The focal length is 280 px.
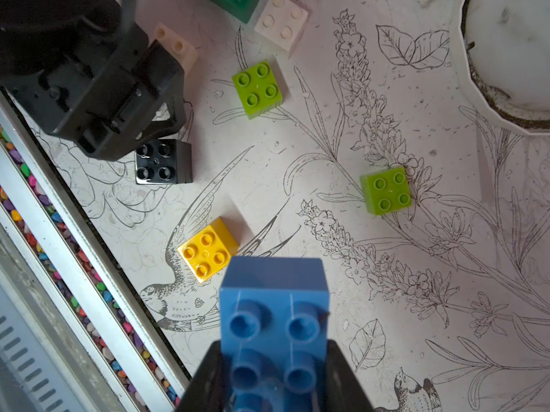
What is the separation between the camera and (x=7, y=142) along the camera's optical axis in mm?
245

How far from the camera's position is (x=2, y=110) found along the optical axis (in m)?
0.24

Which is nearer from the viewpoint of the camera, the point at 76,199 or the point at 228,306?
the point at 228,306

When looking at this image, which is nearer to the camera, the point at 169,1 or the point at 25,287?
the point at 169,1

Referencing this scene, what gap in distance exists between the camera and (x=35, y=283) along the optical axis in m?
0.25

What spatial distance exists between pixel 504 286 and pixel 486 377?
8.3cm

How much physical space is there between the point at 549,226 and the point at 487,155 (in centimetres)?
8.4

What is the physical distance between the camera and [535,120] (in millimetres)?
238

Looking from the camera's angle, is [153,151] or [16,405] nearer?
[153,151]

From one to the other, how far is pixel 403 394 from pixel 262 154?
0.25 m

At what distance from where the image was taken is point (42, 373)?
0.26 metres

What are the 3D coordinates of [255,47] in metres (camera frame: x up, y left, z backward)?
(0.126, 0.017, -0.235)

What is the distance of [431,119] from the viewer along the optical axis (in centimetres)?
24.2

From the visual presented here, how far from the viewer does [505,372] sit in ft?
0.88

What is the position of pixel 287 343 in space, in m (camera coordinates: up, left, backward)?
(-0.037, -0.004, -0.081)

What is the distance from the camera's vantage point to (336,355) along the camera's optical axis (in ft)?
0.28

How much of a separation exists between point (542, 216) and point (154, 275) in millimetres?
351
